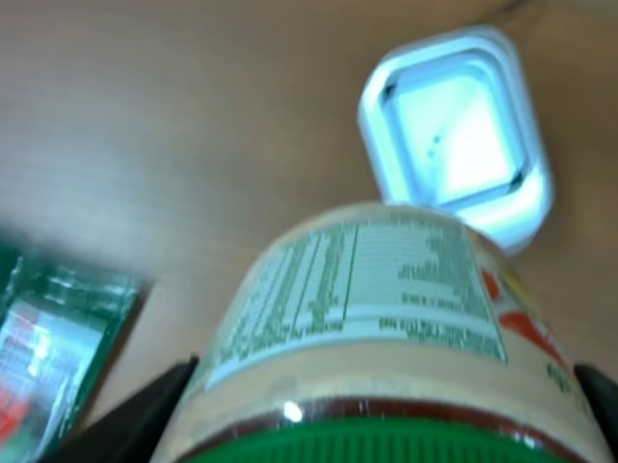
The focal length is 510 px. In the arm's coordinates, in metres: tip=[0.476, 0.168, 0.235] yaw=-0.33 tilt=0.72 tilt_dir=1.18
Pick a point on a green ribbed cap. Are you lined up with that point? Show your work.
Green ribbed cap: at (399, 452)
Where the gripper would land, going straight down: (384, 389)
Error right in the picture ≈ 0.000 m
Error up in the picture ≈ -0.004 m
Picture right, in the arm's axes = (cos(yaw), sin(yaw)) = (cos(-0.33), sin(-0.33)) = (0.946, -0.324)
Picture up, in the arm's axes = (-sin(yaw), cos(yaw)) = (0.324, 0.946)
Move = error right × picture right + error up × picture up = 0.000 × (0.946, -0.324) + (-0.004) × (0.324, 0.946) = (-0.001, -0.004) m
New position = tip + move = (0.476, 0.168) + (-0.001, -0.004) = (0.475, 0.164) m
Distance to move = √((-0.001)² + (-0.004)²) = 0.004 m
Lined up (within 0.02 m)? 0.004 < 0.02, so yes
